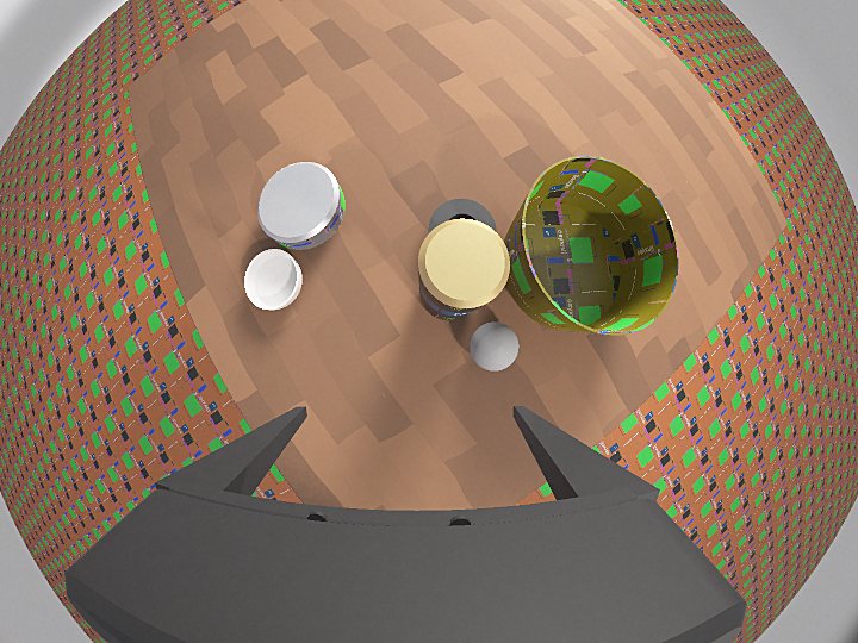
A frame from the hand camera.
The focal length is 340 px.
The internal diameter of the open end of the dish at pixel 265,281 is 0.055 metres.
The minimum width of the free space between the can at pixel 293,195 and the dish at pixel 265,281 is 0.006 metres.
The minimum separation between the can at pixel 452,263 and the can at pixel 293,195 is 0.099 metres.
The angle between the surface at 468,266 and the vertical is 90 degrees.
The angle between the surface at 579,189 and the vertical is 4 degrees.
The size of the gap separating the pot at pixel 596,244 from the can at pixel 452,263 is 0.024 metres.
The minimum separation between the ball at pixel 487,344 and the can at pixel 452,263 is 0.016 metres.
